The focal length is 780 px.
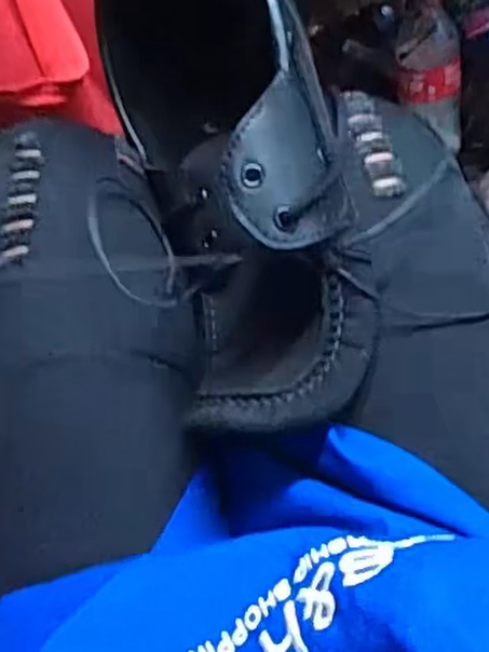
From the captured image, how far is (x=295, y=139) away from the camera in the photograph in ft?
0.990

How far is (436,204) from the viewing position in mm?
338

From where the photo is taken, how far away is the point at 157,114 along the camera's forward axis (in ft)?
1.231

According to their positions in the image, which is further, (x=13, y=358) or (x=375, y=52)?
(x=375, y=52)

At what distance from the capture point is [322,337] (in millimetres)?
313

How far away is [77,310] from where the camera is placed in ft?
1.080

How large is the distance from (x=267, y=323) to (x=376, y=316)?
0.050m

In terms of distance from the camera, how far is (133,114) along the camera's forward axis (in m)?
0.381

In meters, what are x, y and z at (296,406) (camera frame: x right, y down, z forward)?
(0.020, 0.031, 0.300)

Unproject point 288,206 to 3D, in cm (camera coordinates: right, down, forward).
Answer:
(1.7, -4.5, 29.6)

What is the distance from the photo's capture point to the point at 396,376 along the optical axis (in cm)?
32.0

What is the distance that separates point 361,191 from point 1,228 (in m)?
0.152

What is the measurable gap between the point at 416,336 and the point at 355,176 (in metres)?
0.075

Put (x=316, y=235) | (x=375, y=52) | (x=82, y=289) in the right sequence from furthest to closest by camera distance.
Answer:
(x=375, y=52)
(x=82, y=289)
(x=316, y=235)

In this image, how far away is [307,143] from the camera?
305mm

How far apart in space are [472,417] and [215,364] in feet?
0.374

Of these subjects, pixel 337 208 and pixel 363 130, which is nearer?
pixel 337 208

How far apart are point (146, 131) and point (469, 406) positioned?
198mm

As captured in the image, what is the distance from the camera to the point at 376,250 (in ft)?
1.058

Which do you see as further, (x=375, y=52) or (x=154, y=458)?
(x=375, y=52)

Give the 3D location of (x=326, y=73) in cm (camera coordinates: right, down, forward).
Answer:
(7.9, -23.9, 75.1)

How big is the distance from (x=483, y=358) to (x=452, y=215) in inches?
2.56

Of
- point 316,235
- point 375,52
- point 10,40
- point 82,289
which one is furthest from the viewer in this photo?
point 375,52
